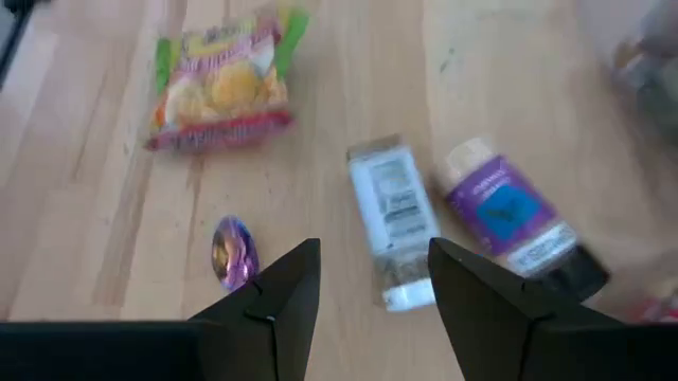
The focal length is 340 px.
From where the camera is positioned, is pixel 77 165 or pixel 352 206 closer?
pixel 352 206

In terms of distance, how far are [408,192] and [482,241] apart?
2.30 inches

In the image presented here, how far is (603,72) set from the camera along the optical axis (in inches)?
10.61

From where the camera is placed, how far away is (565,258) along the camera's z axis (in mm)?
186

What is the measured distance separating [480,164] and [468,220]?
3.6 centimetres

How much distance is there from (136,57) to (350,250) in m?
0.286

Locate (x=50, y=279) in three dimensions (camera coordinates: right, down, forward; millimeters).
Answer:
(-229, 69, 268)

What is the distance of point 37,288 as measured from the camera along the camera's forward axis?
26.7 cm

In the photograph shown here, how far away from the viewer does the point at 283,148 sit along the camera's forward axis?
0.924 feet

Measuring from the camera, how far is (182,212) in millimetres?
274

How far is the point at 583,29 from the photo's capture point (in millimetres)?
285

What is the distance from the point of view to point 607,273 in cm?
18.5

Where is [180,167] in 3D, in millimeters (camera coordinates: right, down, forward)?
(-135, -21, 288)

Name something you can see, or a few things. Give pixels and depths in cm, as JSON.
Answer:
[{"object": "white-labelled bottle", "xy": [389, 237], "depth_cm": 20.4}, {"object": "spoon", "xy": [234, 254], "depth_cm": 23.8}, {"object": "snack bag", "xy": [224, 84], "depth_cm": 24.9}, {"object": "purple-labelled bottle", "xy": [512, 210], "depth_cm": 19.8}]

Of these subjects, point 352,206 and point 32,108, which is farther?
point 32,108

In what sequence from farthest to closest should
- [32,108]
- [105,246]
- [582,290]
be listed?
1. [32,108]
2. [105,246]
3. [582,290]

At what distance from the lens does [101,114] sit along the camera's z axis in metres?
0.317

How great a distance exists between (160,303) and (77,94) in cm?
22.8
